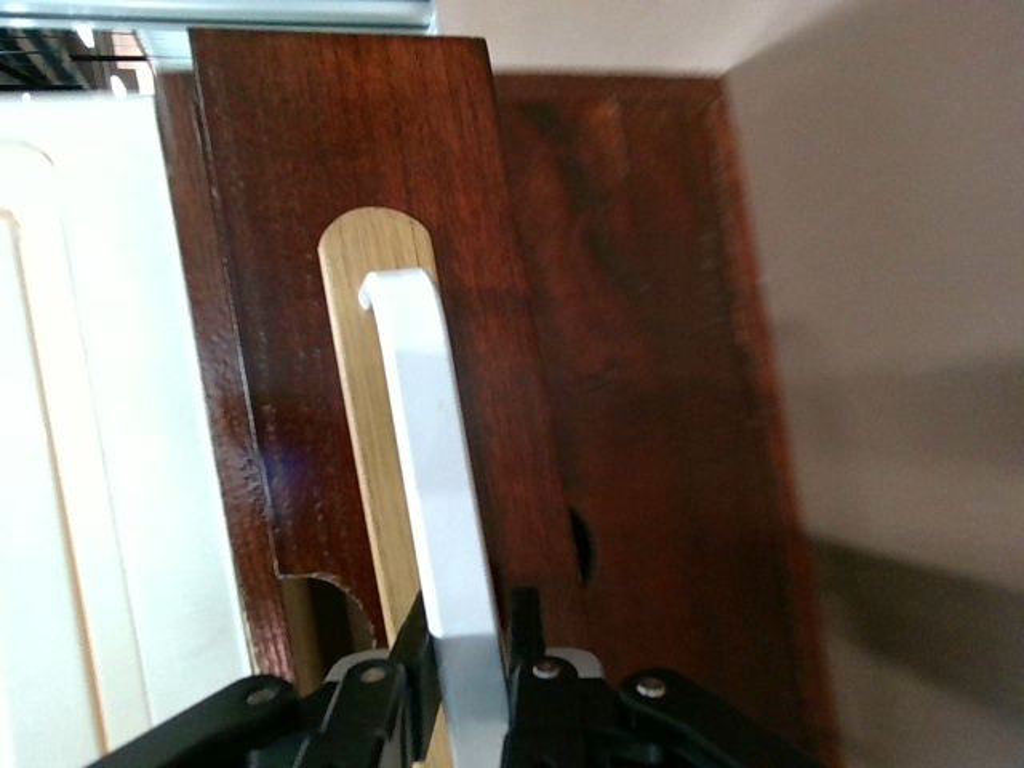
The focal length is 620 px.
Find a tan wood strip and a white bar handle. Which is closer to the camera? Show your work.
Tan wood strip: at (360, 416), depth ≈ 15.1 cm
White bar handle: at (429, 482), depth ≈ 12.9 cm
Compare the depths: 12.9 < 15.1
Closer: white bar handle
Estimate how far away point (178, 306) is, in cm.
18.3
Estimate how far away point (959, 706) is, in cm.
19.0
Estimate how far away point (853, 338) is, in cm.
19.9
